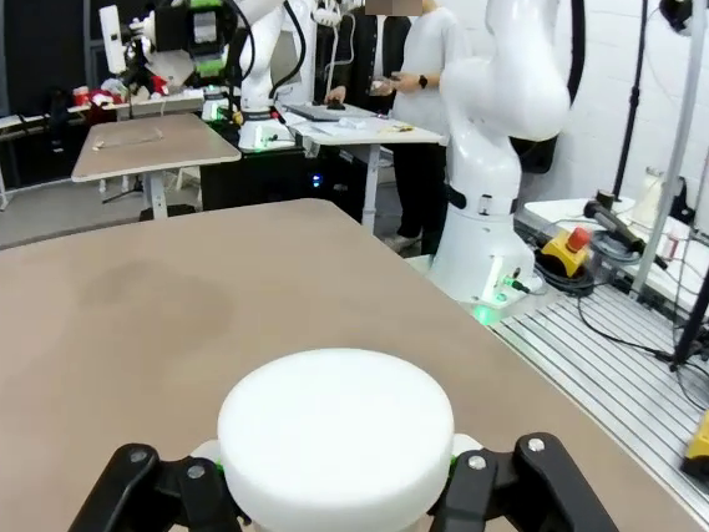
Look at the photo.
Which one's further back, the point at column 575, row 452 or the point at column 556, row 187?
Answer:
the point at column 556, row 187
What's the distance from my viewpoint to the point at column 14, row 172 in inches? Round it.
Answer:
123 inches
How far is the point at column 315, row 506 located from the point at column 575, row 452 in inches? Round it.
Answer:
12 inches
Give me the range from the camera to the point at column 74, row 354. Report lengths in inches. Round it.
Answer:
15 inches
